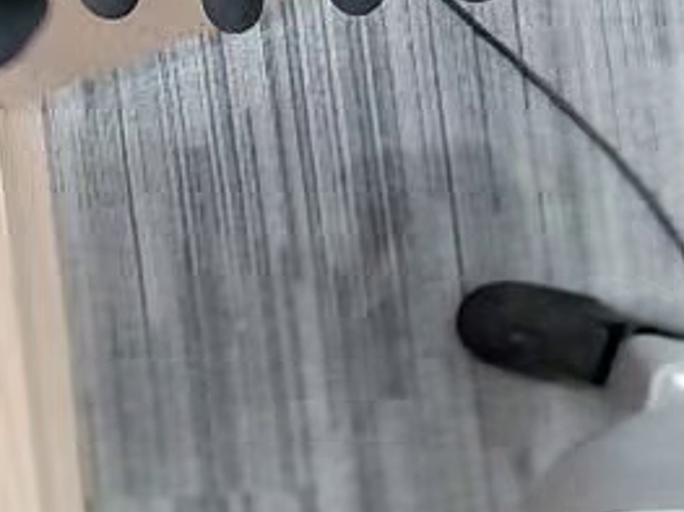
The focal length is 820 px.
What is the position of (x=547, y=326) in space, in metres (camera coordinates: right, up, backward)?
(0.137, -0.046, -0.607)

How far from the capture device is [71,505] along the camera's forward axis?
0.680 meters

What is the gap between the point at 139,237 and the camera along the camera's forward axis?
68.4 cm

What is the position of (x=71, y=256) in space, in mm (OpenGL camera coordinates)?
(-235, -1, -693)

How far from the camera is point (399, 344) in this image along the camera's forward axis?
658 millimetres

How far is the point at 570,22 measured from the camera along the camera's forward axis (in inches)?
24.63

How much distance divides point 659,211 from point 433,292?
165mm

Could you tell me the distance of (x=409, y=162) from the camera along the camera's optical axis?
2.128 ft

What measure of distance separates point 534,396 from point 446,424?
2.63 inches

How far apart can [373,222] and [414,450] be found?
17.6 cm

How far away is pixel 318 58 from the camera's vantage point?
25.76 inches

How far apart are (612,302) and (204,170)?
32.1 centimetres

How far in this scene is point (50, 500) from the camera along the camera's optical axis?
65.0cm

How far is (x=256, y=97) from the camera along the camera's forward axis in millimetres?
663

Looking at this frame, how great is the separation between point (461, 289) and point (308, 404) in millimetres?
150

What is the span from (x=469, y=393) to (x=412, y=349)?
0.168ft

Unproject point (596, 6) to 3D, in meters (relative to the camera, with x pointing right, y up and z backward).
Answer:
(0.179, 0.181, -0.623)

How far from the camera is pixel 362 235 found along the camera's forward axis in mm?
657
